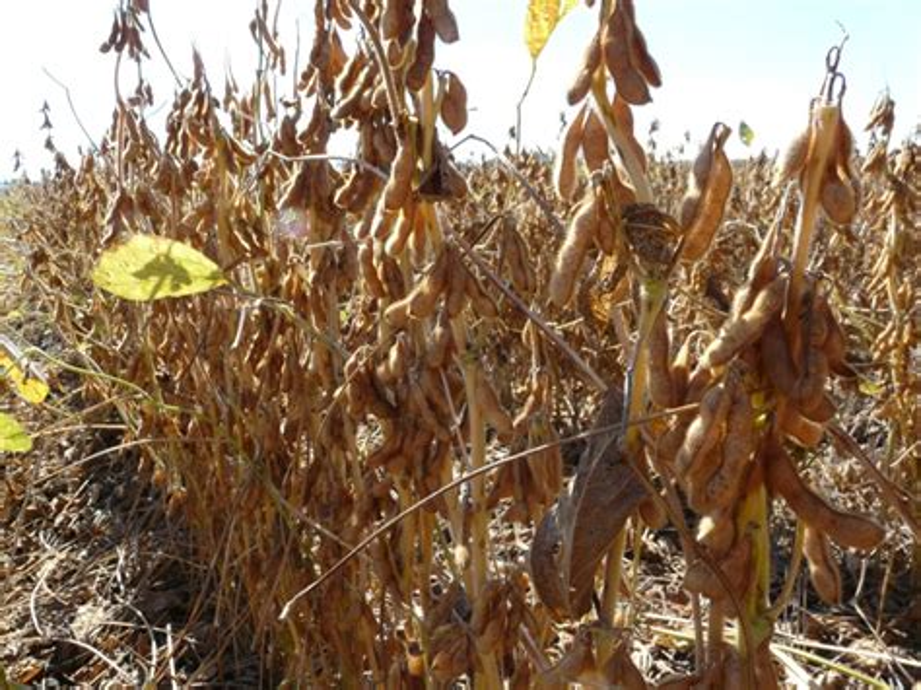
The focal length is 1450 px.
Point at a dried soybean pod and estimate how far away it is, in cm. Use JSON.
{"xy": [706, 195], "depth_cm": 50.1}
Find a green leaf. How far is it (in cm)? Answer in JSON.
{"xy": [156, 271], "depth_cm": 73.5}
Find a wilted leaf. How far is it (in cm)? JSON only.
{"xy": [585, 519], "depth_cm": 53.5}
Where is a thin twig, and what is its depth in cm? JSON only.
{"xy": [457, 484], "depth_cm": 56.7}
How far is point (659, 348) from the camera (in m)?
0.510
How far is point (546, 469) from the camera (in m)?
0.701
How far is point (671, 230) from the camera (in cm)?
51.6
